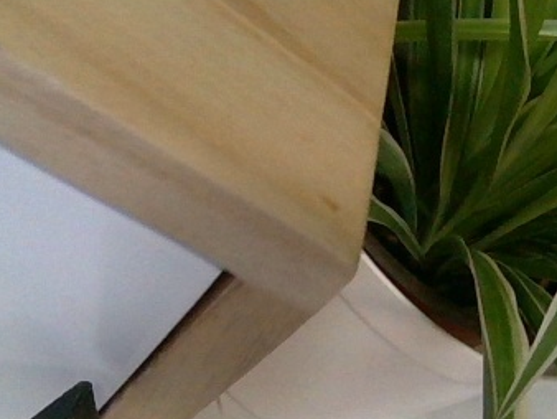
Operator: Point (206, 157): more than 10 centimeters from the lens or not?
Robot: No.
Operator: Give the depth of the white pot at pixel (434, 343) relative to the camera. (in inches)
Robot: Depth: 8.4 inches.
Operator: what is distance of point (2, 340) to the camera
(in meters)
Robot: That's 0.101 meters.
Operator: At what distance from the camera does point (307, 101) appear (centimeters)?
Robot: It's about 9.3 centimeters away.
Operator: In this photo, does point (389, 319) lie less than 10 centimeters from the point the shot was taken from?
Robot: No.
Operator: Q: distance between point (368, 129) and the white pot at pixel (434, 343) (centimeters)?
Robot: About 13.4 centimeters.
